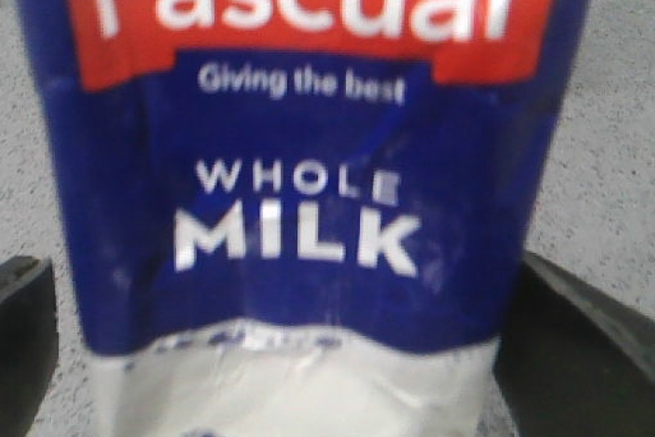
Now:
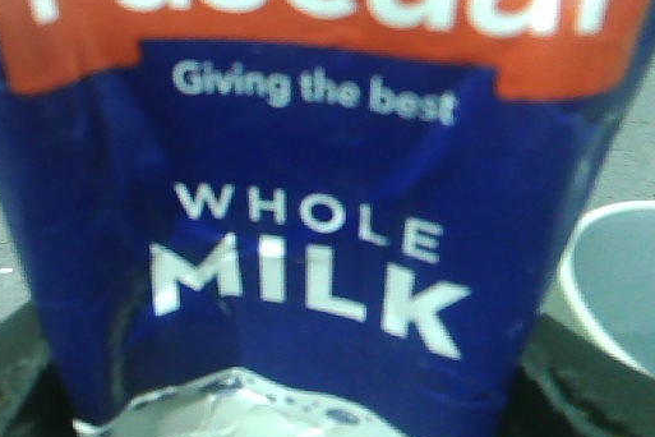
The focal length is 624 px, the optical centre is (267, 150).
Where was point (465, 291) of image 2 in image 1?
moved
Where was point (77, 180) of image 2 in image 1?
moved
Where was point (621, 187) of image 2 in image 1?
out of view
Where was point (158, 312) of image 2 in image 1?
moved
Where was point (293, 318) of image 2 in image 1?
moved
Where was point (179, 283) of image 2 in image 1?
moved
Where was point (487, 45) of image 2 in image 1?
moved
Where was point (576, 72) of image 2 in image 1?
moved
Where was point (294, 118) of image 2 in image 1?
moved
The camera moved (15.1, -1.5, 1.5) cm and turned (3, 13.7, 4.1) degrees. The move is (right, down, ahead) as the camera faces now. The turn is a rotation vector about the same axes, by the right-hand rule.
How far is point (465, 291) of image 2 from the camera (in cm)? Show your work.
In image 1: it moved, so can't triangulate
Estimated depth ≈ 6.6 cm
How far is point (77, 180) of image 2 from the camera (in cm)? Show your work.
In image 1: it moved, so can't triangulate
Estimated depth ≈ 6.4 cm
